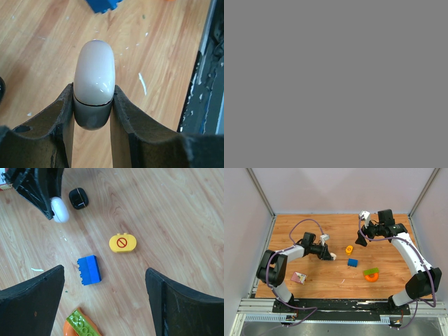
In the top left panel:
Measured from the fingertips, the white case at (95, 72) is 4.0 cm away.
